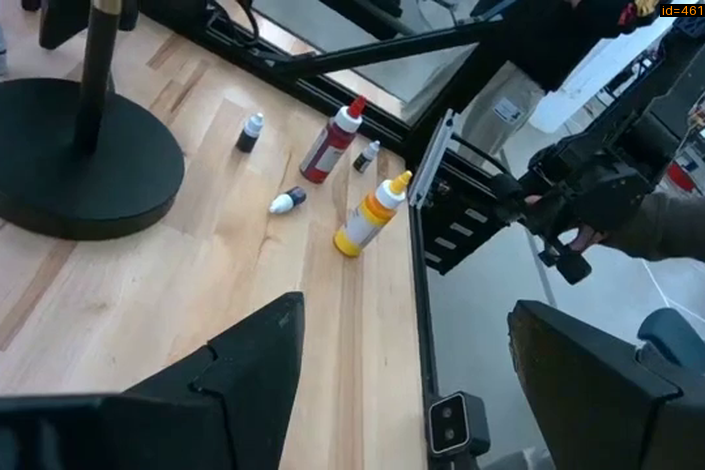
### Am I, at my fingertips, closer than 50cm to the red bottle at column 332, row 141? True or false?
True.

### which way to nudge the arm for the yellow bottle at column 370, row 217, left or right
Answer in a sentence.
I'd say left.

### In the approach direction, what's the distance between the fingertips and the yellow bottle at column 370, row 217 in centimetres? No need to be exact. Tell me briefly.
31cm or so.

